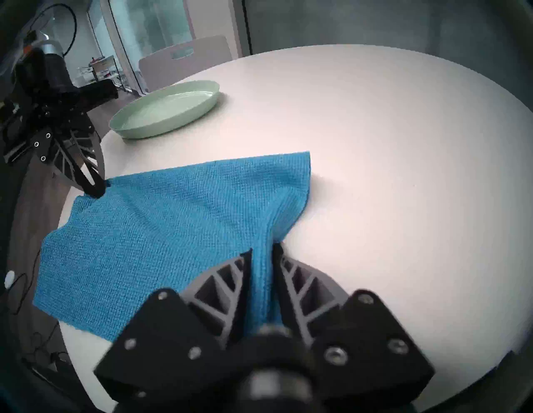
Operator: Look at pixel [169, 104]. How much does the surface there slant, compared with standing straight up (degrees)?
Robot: 88
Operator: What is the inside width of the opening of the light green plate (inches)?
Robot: 7.0
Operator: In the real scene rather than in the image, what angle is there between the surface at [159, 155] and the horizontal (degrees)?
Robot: 0
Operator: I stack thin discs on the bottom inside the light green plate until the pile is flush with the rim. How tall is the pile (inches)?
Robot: 0.7
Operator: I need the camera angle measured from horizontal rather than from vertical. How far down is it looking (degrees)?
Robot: 48
